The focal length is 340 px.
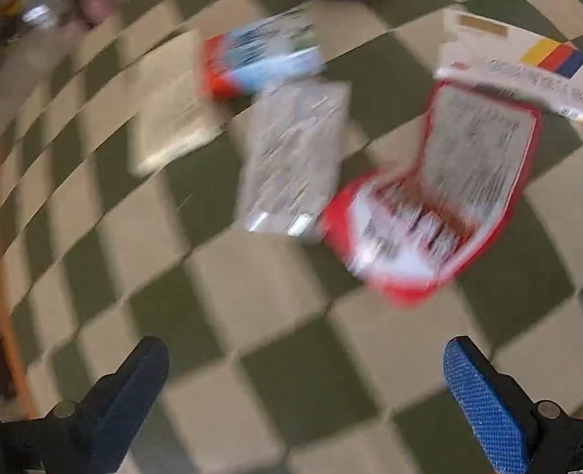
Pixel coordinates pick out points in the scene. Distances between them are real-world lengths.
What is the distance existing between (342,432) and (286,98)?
0.792ft

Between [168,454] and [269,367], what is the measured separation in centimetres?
12.1

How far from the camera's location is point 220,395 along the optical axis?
0.691ft

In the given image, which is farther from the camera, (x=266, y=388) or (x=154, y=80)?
(x=154, y=80)

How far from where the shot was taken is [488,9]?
8.49 inches

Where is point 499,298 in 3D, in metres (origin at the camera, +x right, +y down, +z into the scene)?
(0.129, 0.038, 0.177)

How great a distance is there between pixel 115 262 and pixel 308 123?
19.3 centimetres

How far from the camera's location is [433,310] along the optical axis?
0.19 meters

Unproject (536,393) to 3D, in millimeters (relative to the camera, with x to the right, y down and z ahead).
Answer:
(158, 102, 156)

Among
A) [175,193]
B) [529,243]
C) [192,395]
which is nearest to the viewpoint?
[529,243]

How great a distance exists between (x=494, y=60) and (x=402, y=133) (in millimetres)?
111

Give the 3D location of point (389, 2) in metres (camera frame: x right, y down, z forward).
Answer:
(0.087, -0.215, 0.242)

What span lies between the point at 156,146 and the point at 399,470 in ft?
1.02

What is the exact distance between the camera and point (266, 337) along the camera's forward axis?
0.21 meters

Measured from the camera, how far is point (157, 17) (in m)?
0.32

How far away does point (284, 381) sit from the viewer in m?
0.20

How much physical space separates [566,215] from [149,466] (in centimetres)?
37.4

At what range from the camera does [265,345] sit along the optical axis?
21.0cm

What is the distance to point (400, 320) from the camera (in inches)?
7.54

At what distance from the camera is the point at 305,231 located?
0.716 feet

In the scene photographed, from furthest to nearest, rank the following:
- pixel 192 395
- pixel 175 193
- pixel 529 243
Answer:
pixel 175 193 > pixel 192 395 > pixel 529 243

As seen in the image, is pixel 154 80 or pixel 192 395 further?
pixel 154 80

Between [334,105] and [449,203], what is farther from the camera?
[334,105]
